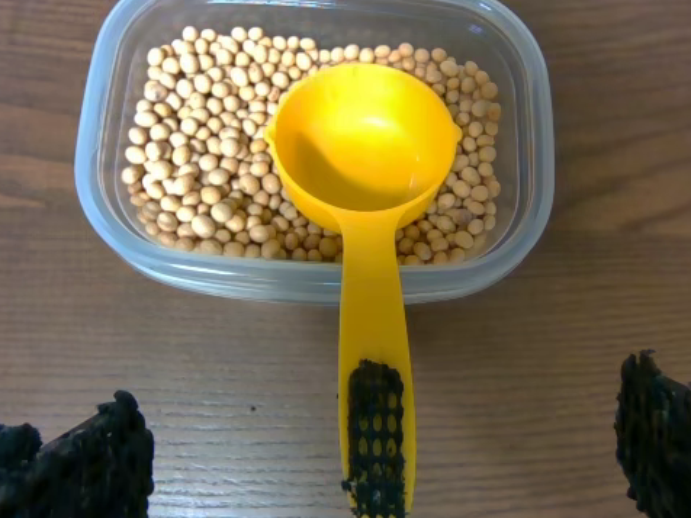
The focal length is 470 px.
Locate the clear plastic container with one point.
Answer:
(523, 189)

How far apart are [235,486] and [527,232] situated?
0.534 feet

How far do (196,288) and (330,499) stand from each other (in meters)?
0.119

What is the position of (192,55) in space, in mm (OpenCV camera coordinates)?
(-59, -78, 183)

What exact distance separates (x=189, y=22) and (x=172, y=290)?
11.5 cm

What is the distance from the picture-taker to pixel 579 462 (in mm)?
215

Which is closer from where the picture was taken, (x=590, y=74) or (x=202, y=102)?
(x=202, y=102)

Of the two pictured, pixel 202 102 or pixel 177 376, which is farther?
pixel 177 376

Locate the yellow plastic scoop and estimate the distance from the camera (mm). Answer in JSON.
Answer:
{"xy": [363, 137], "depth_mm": 188}

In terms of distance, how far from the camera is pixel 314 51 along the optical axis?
0.196 meters

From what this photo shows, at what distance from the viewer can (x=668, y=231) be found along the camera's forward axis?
0.238 meters

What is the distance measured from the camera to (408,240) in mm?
180

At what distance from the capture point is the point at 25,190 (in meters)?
0.230

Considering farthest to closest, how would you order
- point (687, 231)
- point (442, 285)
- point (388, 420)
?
point (687, 231) > point (442, 285) > point (388, 420)

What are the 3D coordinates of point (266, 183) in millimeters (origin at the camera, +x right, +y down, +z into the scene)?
(-30, -29, 182)

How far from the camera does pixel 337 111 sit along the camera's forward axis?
0.185 meters

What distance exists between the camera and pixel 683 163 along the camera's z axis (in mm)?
245

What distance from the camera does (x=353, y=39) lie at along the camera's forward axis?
19.4 centimetres

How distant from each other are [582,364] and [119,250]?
0.207m
